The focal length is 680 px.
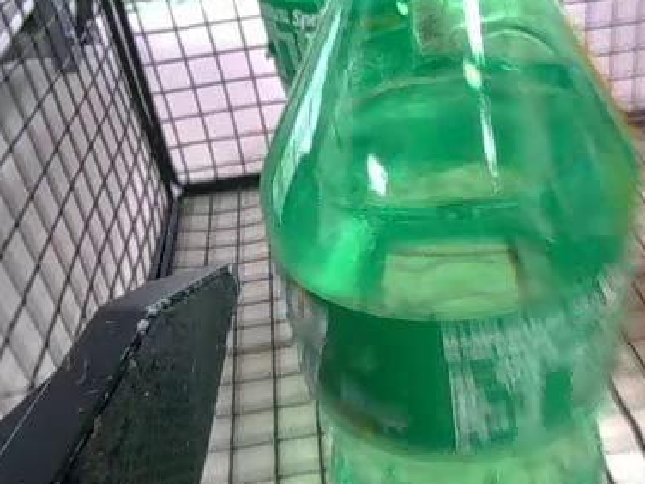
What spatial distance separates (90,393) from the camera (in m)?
0.067

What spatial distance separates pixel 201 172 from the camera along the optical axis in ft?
1.185

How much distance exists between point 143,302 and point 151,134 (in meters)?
0.257

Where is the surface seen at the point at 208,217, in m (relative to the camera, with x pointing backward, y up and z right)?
(-0.324, 0.012, -0.052)

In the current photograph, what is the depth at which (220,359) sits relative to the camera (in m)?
0.099

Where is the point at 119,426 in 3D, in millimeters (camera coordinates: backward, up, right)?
(-68, -18, -19)

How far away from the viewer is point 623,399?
0.700ft

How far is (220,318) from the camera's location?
9.9 centimetres

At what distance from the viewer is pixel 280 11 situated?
0.742ft

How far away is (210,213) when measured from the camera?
0.325 meters

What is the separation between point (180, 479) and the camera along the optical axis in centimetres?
8.1
